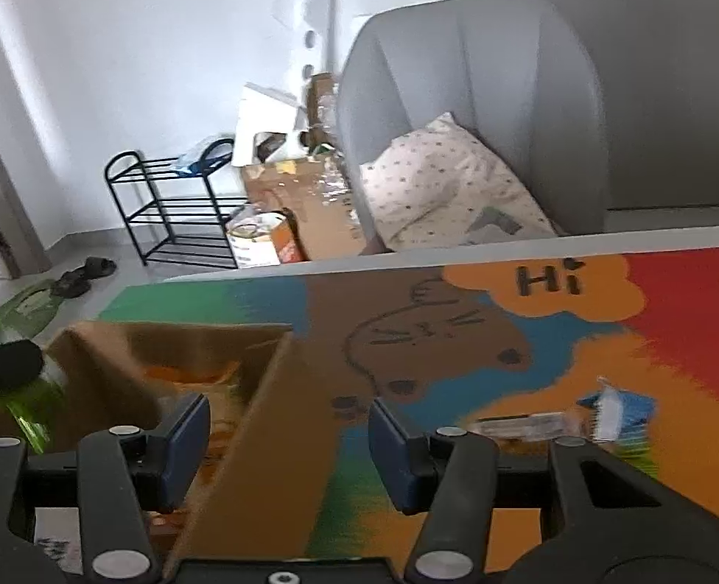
Quick one: the point at (x=53, y=75) or the blue packet located at (x=619, y=412), which is farther out from the camera? -> the point at (x=53, y=75)
Estimate how far from the lens the point at (x=310, y=135) is. -> approx. 1.77 m
What's the range from the camera to the colourful mat located at (x=711, y=305)? -> approx. 0.34 m
